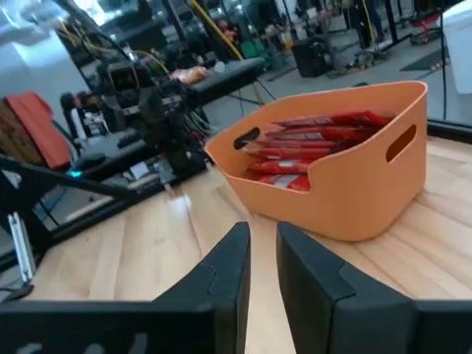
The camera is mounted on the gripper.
### Tell me the distance between the red popcorn bag at column 282, row 166 and the basket at column 368, row 180. A rough figure will do.
Approximately 6 inches.

### width of the basket? A rough figure will do.
Maybe 9 inches.

### Say which is more distant from the camera: the red popcorn bag at column 282, row 166 or the basket.
The red popcorn bag is the farther one.

